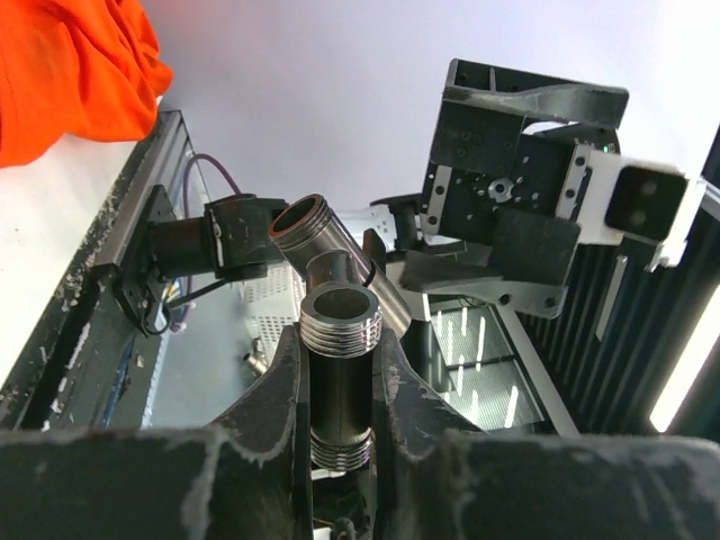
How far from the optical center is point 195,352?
0.624 metres

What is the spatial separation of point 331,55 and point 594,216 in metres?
0.530

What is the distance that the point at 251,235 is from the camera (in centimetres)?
49.1

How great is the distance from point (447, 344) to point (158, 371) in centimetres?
449.5

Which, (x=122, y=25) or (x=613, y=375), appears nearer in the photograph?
(x=122, y=25)

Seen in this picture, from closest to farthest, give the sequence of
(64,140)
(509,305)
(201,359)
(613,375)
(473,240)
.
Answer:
(509,305) < (473,240) < (64,140) < (201,359) < (613,375)

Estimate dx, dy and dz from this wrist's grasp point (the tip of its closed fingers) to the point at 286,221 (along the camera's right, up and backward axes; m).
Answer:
(-0.023, 0.037, -0.032)

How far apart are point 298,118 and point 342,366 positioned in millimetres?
716

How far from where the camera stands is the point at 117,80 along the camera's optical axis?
412 mm

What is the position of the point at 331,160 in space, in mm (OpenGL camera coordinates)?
(-49, 186, -823)

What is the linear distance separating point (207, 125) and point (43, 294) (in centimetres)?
48.8

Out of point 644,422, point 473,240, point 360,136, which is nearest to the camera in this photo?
point 473,240

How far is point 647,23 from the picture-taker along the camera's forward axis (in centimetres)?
75.3

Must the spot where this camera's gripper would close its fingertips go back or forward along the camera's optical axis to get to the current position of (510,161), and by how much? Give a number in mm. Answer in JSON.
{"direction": "forward", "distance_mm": 146}

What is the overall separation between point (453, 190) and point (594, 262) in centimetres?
376.7

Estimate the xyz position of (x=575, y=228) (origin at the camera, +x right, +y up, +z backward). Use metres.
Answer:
(0.133, 0.025, -0.302)

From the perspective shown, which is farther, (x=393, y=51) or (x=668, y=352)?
(x=668, y=352)

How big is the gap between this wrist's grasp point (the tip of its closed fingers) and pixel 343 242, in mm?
42

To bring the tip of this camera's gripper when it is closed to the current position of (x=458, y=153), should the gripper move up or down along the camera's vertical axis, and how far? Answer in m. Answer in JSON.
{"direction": "up", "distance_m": 0.090}

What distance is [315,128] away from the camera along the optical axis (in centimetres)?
78.4

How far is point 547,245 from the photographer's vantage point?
30.5 cm

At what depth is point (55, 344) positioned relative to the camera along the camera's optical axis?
361mm

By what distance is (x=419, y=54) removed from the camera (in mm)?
733

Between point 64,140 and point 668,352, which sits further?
point 668,352

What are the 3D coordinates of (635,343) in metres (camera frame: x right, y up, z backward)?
(1.897, -0.509, -3.362)

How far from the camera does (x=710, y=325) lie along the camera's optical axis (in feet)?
8.294

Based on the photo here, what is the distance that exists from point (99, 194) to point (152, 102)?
10.3cm
